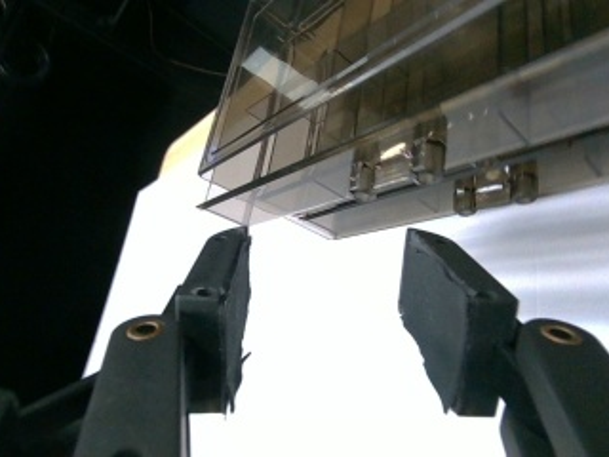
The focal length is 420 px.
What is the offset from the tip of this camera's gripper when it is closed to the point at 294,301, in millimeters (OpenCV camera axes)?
(-11, 44, 175)

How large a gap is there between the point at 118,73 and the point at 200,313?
57.39 inches

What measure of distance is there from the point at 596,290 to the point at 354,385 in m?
0.122

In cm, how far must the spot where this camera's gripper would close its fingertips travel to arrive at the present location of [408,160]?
4.6

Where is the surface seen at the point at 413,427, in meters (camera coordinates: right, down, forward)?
(0.050, 0.091, 0.192)

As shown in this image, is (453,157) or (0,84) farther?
(0,84)

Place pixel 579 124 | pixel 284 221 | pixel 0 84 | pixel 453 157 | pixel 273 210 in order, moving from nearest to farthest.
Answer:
pixel 579 124 < pixel 453 157 < pixel 273 210 < pixel 284 221 < pixel 0 84

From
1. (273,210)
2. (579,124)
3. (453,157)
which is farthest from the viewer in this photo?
(273,210)

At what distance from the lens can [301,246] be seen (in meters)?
0.302

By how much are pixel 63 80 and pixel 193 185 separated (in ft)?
3.246

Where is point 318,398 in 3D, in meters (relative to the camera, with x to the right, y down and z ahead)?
(0.008, 0.099, 0.241)

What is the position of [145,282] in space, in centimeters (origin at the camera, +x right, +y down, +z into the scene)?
(-20.7, 7.1, 52.9)

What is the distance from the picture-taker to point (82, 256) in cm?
117.1

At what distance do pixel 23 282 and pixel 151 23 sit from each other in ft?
2.722

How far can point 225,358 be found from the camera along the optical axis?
7.4cm

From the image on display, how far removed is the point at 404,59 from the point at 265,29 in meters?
0.148

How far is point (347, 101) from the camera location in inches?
5.84

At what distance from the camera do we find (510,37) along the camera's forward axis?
0.364 ft

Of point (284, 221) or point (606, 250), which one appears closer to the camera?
point (606, 250)

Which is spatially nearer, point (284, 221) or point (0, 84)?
point (284, 221)

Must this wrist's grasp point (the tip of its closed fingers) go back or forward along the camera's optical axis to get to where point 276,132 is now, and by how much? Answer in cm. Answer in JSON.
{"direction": "forward", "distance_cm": 6.2}

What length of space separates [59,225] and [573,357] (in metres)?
1.307

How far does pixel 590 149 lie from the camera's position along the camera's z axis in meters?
0.151

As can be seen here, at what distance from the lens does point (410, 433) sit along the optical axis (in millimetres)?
192

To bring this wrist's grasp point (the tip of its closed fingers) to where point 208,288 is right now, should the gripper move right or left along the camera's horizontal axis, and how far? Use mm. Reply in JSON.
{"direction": "left", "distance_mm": 21}

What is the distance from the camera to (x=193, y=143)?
0.597 metres

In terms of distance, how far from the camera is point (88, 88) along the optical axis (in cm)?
125.0
